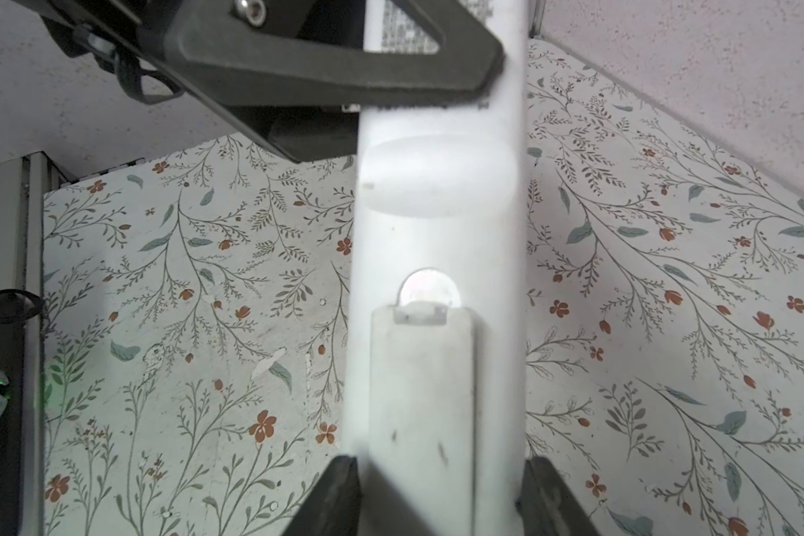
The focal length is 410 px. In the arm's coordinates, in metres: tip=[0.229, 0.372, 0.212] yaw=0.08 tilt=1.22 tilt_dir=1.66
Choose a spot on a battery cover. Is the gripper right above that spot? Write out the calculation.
Battery cover: at (422, 399)
Spot straight below the gripper: (437, 480)
Gap right in the image ≈ -0.003 m
Gap up in the image ≈ 0.012 m
Image right, in the arm's axes = (cos(yaw), sin(yaw)) = (cos(0.08), sin(0.08)) = (0.997, 0.080)
Image up, in the arm's axes = (-sin(yaw), cos(yaw)) = (-0.080, 0.997)
Move = gap right × image right + gap up × image up = -0.003 × (0.997, 0.080) + 0.012 × (-0.080, 0.997) = (-0.004, 0.012) m
Goal = tip + move = (0.229, 0.372) + (-0.004, 0.012) = (0.225, 0.384) m
Distance to move = √((-0.004)² + 0.012²) = 0.013 m
Lined up (within 0.02 m)? 0.013 < 0.02, so yes
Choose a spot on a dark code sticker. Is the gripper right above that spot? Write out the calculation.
Dark code sticker: at (411, 17)
Spot straight below the gripper: (437, 480)
Gap right in the image ≈ -0.006 m
Gap up in the image ≈ 0.093 m
Image right, in the arm's axes = (cos(yaw), sin(yaw)) = (cos(0.08), sin(0.08)) = (0.997, 0.080)
Image up, in the arm's axes = (-sin(yaw), cos(yaw)) = (-0.080, 0.997)
Move = gap right × image right + gap up × image up = -0.006 × (0.997, 0.080) + 0.093 × (-0.080, 0.997) = (-0.013, 0.092) m
Goal = tip + move = (0.229, 0.372) + (-0.013, 0.092) = (0.216, 0.464) m
Distance to move = √((-0.013)² + 0.092²) = 0.093 m
Lined up (within 0.02 m)? 0.093 ≥ 0.02, so no
